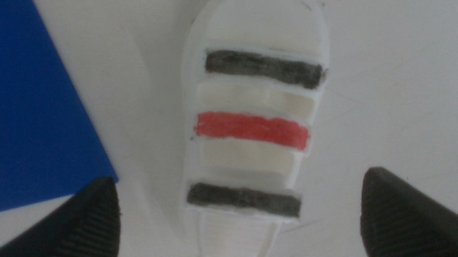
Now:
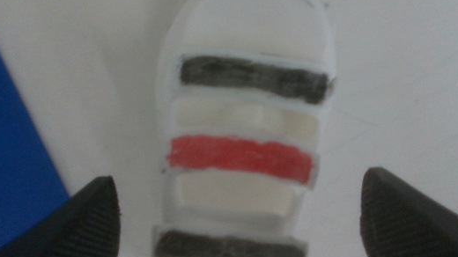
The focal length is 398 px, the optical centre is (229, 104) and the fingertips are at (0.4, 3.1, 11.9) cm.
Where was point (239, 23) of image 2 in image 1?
[251, 23]
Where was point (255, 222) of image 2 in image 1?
[263, 178]
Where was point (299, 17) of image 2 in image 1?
[300, 19]
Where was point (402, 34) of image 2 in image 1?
[386, 29]
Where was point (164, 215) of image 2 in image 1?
[192, 171]
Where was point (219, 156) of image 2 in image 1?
[236, 128]
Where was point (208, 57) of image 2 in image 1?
[227, 51]
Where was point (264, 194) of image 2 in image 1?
[270, 158]
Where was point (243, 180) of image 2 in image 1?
[254, 147]
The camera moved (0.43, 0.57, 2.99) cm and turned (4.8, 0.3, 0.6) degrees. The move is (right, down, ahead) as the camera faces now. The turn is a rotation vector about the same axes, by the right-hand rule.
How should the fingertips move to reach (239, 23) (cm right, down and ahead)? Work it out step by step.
Same point in image 1: (251, 23)
Lens distortion: small
With the camera's turn undone = (251, 23) rotated by (-4.8, -0.3, -0.6) degrees = (248, 57)
Disparity in y = 57 − 23 = 34 px
Pixels from centre = 57 − 104 = -47 px
Depth = (focal length × move down − pixels from centre × move ahead) ÷ disparity = (398 × 0.57 − (-47) × 2.99) ÷ 34 = (226.86 − (-140.53)) ÷ 34 = 367.39 ÷ 34 = 10.8 cm
Right of the camera = (x − centre x) × depth ÷ focal length = (239 − 229) × 10.8 ÷ 398 = 0.3 cm
Down from the camera = (y − centre y) × depth ÷ focal length = (23 − 104) × 10.8 ÷ 398 = -2.2 cm
Offset = (right, down, depth) − fingertips = (0.3, -2.2, 10.8) − (0.4, 3.1, 11.9) = (-0.1, -5.3, -1.1) cm
Between the fingers? no
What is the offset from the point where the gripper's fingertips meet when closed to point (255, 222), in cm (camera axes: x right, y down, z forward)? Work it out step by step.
Same point in image 1: (263, 178)
Lens distortion: small
With the camera's turn undone = (263, 178) rotated by (-4.8, -0.3, -0.6) degrees = (263, 213)
Disparity in y = 213 − 222 = -9 px, too small to triangulate
Depth ≈ 10.3 cm
Right of the camera = (x − centre x) × depth ÷ focal length = (255 − 229) × 10.3 ÷ 398 = 0.7 cm
Down from the camera = (y − centre y) × depth ÷ focal length = (222 − 104) × 10.3 ÷ 398 = 3.1 cm
Offset = (right, down, depth) − fingertips = (0.7, 3.1, 10.3) − (0.4, 3.1, 11.9) = (0.3, 0.0, -1.6) cm
Between the fingers? yes
